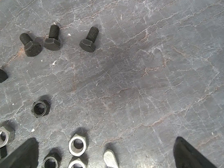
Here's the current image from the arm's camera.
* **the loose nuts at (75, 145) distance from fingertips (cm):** 11.8
